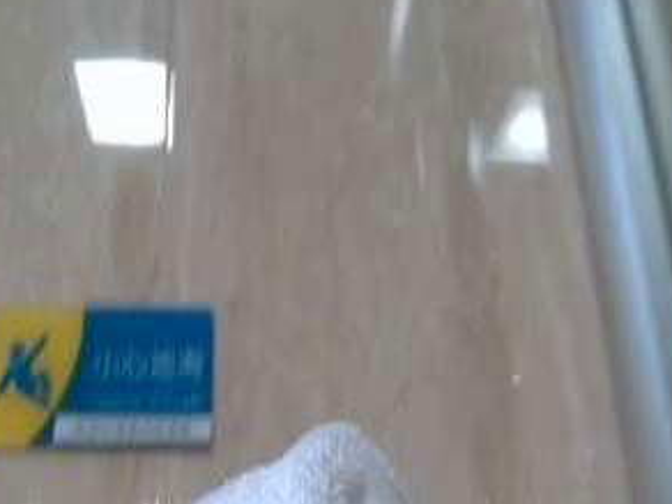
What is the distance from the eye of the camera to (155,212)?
0.461m

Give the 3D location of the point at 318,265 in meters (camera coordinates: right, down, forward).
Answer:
(-0.011, 0.007, 0.458)

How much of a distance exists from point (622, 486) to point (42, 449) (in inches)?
12.85

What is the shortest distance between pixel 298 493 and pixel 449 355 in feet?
0.945

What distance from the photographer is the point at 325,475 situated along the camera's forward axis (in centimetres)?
17.1

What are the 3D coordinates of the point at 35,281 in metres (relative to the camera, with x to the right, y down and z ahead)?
(-0.178, 0.013, 0.436)

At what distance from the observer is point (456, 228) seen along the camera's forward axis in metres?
0.476

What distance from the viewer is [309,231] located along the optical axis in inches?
18.36

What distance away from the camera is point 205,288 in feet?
1.461

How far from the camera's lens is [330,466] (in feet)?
0.570

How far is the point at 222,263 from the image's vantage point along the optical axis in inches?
17.81

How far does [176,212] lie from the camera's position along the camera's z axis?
46.2 centimetres

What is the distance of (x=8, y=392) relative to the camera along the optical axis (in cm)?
40.8

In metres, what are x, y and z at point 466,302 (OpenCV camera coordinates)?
(0.079, 0.024, 0.458)
